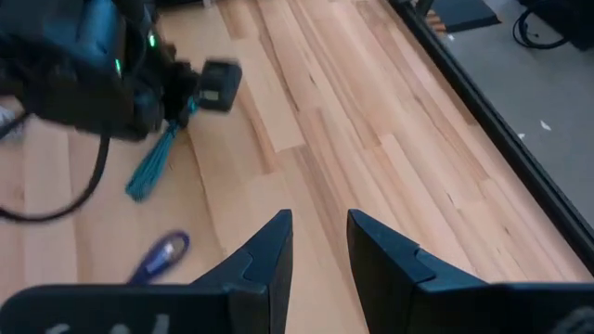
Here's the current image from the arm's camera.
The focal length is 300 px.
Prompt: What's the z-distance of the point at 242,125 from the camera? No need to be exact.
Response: 16 in

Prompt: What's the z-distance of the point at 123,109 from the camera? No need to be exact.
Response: 9 in

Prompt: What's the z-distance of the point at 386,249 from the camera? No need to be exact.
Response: 3 in

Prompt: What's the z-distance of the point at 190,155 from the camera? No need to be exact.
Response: 14 in

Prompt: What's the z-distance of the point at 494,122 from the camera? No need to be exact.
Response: 16 in

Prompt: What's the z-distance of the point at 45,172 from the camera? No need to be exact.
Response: 14 in

